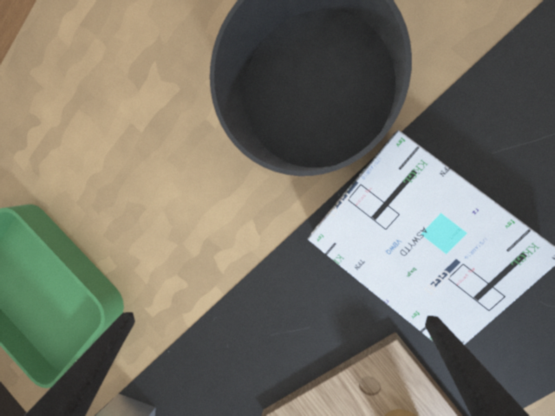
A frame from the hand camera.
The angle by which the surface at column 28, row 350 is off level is 90°.
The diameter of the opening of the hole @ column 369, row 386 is 17 millimeters.
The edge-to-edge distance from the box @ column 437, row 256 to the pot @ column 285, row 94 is 5 millimeters.
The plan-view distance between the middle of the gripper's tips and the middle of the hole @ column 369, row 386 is 137 millimeters.
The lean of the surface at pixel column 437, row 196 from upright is 90°.
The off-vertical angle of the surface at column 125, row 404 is 0°.
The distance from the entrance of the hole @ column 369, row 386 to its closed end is 3 millimeters.
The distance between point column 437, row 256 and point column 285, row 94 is 161 millimeters.
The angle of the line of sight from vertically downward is 17°.
